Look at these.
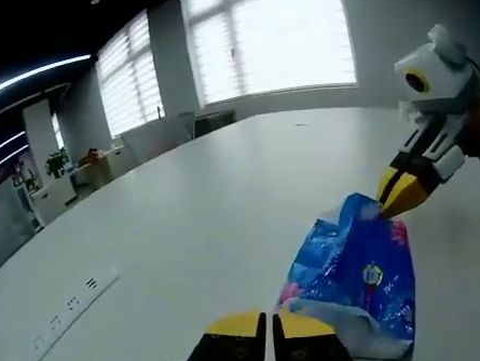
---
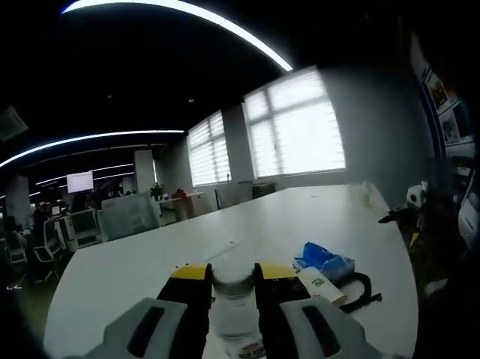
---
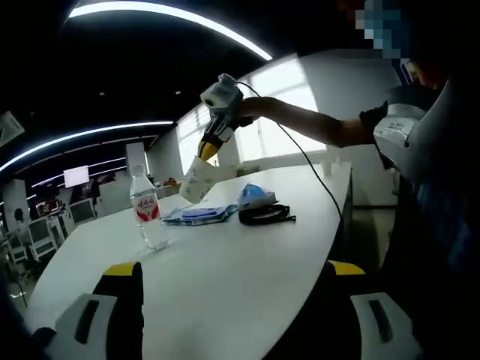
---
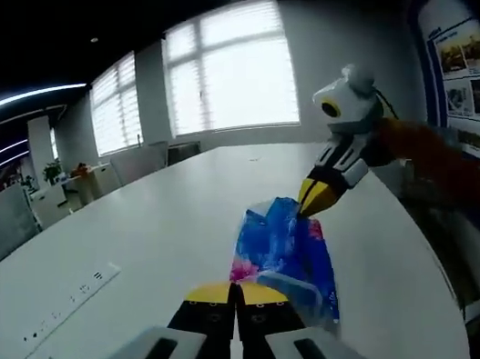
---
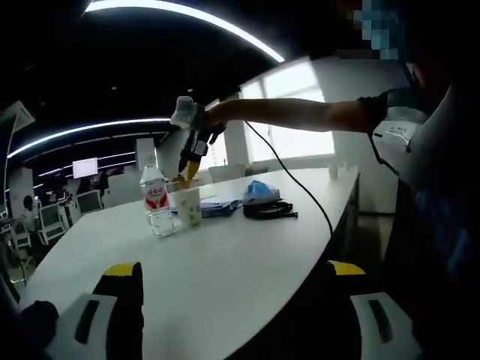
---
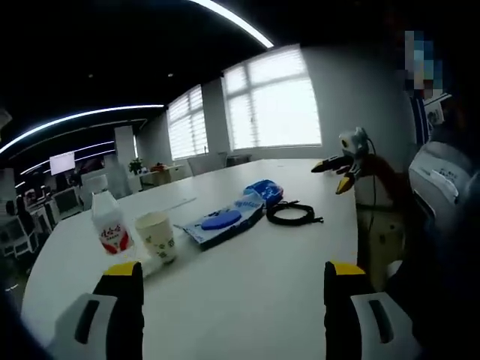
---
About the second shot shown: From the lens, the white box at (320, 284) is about 17.6 cm away.
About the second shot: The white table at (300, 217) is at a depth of 74.5 cm.
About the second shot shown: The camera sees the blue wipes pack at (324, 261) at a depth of 24.2 cm.
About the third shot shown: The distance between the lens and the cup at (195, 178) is 30.9 cm.
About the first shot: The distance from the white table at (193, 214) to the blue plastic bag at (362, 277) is 28.5 cm.
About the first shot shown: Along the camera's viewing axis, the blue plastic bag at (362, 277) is 12.8 cm out.
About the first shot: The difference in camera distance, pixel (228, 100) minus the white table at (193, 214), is 206.0 cm.
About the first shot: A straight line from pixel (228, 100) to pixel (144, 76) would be 162.2 cm long.
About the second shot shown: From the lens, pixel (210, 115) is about 398.4 cm away.
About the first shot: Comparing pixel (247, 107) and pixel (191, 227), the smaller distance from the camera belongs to pixel (191, 227).
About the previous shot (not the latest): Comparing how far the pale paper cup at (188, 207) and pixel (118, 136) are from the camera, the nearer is the pale paper cup at (188, 207).
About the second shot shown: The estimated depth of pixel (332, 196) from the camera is 106.9 cm.
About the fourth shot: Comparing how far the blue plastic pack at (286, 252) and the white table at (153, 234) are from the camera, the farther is the white table.
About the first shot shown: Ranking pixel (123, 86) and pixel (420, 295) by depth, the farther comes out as pixel (123, 86).
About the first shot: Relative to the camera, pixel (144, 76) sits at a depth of 300.9 cm.
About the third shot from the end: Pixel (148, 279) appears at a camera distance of 25.9 cm.
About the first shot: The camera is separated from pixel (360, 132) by 65.2 cm.
